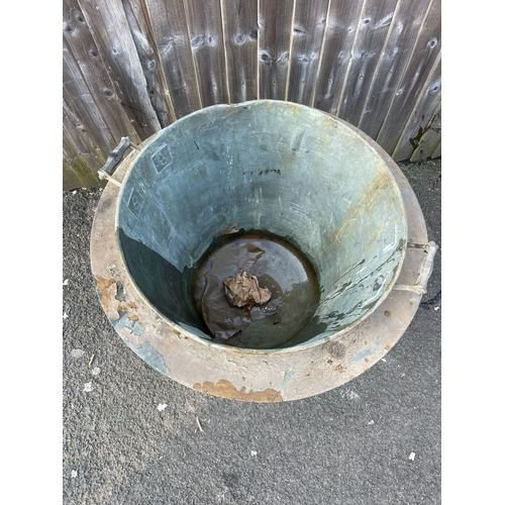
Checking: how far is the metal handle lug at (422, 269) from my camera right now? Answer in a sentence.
Along the camera's viewing axis, the metal handle lug at (422, 269) is 1.03 metres out.
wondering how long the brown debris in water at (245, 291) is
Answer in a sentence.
Taking its longest dimension, the brown debris in water at (245, 291) measures about 0.13 metres.
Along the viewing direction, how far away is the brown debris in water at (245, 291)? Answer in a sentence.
The range from the camera to the brown debris in water at (245, 291) is 1.40 metres.
